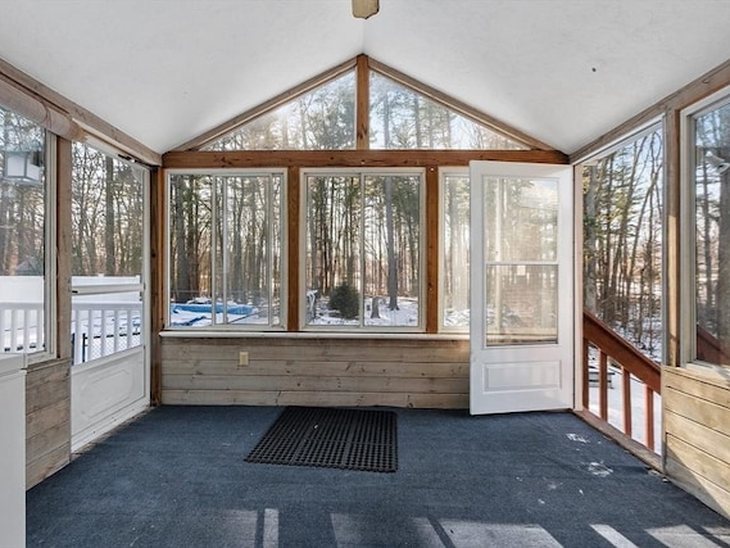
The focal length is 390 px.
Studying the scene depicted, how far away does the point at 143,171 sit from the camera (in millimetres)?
3256

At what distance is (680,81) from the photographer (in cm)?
216

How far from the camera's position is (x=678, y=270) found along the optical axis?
2245mm

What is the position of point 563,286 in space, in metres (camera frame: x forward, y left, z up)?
(3.24, -1.63, -0.11)

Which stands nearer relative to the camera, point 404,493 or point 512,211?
point 404,493

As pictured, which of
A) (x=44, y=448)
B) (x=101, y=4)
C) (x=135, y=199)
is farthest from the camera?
(x=135, y=199)

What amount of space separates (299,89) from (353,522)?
3206 millimetres

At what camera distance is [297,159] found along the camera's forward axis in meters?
3.37

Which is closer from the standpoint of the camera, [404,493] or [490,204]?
[404,493]

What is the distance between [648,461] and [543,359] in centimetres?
96

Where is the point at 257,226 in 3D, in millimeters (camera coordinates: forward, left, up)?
(3413, 953, 419)

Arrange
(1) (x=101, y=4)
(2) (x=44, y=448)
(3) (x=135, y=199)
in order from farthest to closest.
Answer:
(3) (x=135, y=199) → (2) (x=44, y=448) → (1) (x=101, y=4)

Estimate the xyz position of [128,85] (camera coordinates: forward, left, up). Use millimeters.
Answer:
(2370, 1458, 1164)

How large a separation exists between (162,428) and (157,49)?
254 cm

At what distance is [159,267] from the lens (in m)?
3.33

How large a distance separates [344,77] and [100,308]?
2720 mm

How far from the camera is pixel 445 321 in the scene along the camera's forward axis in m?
3.39

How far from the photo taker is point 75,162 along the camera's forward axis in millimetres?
2519

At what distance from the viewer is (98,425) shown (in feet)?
8.94

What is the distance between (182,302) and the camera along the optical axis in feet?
11.2

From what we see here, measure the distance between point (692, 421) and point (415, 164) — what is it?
251 cm

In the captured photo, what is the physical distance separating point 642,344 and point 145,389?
433 centimetres
